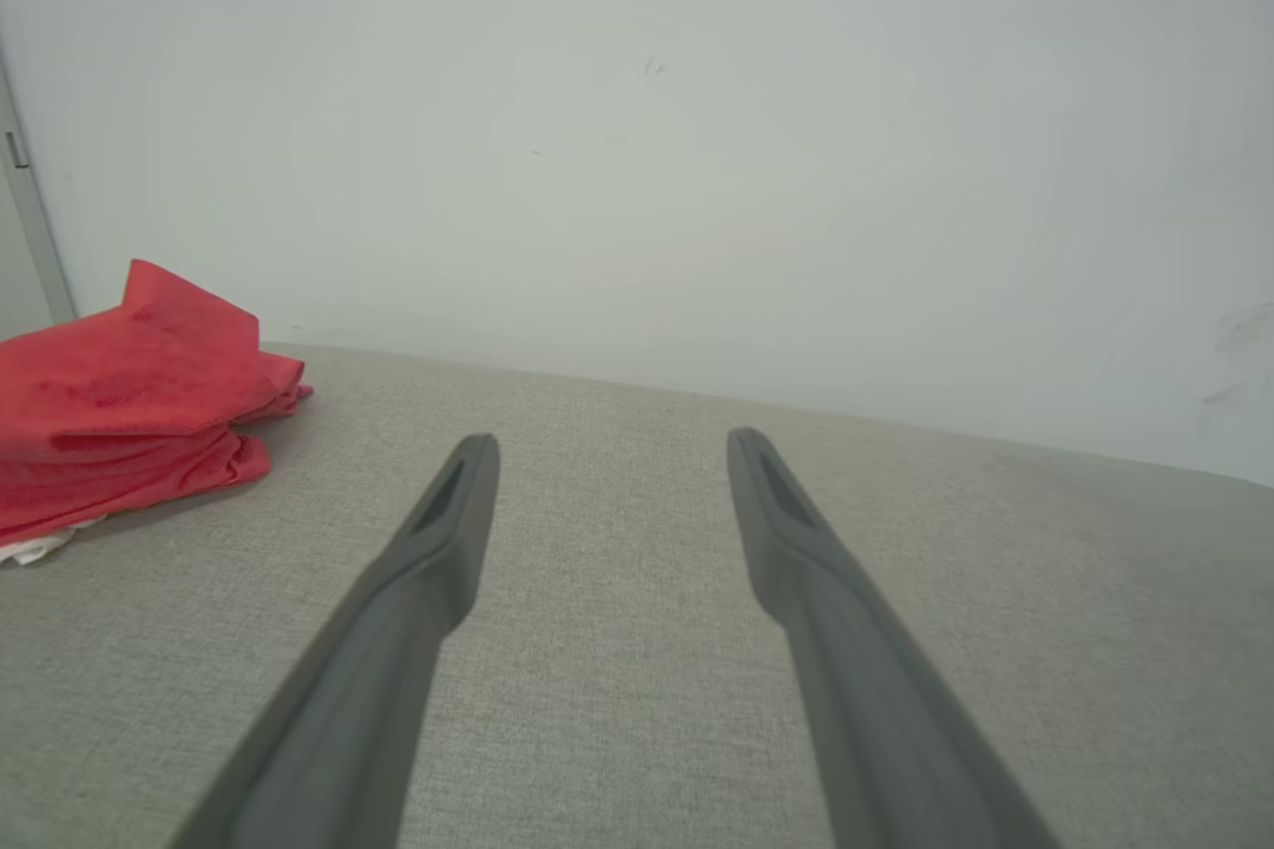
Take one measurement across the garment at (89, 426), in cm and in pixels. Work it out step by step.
Actual size ≈ 8.7 cm
Edge pixels: (62, 324), (112, 511)
Size in the image = √((112 - 62)² + (511 - 324)²) = 194 px
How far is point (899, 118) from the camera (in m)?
0.56
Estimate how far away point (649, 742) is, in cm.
21.7
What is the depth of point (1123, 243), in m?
0.61
